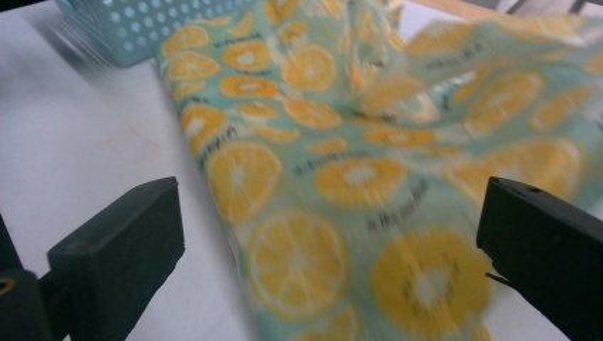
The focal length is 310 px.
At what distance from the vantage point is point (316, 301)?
146mm

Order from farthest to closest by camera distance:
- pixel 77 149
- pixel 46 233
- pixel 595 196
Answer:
1. pixel 77 149
2. pixel 46 233
3. pixel 595 196

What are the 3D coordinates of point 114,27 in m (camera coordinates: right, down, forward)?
(-0.184, -0.140, 0.302)

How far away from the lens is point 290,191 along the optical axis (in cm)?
16.6

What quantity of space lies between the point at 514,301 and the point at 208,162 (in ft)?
0.64

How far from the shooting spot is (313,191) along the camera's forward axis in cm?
16.4

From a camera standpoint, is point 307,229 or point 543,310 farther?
point 307,229

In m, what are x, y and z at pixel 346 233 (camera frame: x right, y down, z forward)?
(0.022, 0.031, 0.152)

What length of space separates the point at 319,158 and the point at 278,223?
1.85 inches

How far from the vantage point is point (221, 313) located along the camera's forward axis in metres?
0.18

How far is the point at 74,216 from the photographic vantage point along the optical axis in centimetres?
22.4

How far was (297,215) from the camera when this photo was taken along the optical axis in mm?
160

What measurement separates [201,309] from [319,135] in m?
0.13

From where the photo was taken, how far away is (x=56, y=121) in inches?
11.42

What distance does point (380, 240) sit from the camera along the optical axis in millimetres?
149

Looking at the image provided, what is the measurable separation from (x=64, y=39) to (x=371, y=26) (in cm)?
38.3

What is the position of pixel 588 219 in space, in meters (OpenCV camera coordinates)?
(0.061, 0.011, 0.065)

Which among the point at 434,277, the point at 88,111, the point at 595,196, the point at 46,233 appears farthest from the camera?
the point at 88,111

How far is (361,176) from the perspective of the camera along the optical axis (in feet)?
0.56

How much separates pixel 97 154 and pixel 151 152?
0.157 feet

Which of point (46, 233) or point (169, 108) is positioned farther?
point (169, 108)

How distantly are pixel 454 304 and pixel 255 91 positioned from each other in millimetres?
199
